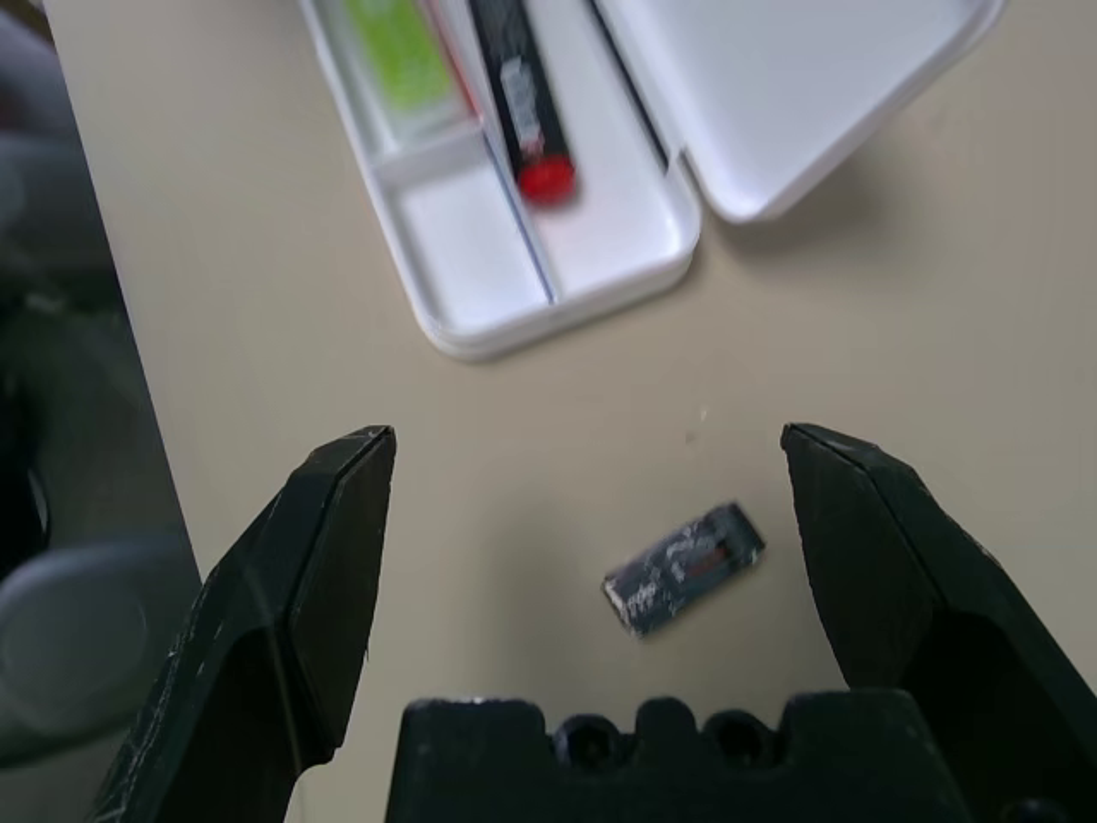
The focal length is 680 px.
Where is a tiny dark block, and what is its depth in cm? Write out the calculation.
Location: (684, 568)
Edge pixels: (616, 612), (752, 525)
Apparent size = sqrt((752 - 616)^2 + (612 - 525)^2) = 161 px
True size: about 4.4 cm
Depth = focal length * true size / apparent size = 680 * 4.4 / 161 = 18.6 cm
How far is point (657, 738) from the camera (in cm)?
6.1
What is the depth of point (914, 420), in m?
0.195
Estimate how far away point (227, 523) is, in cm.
19.1
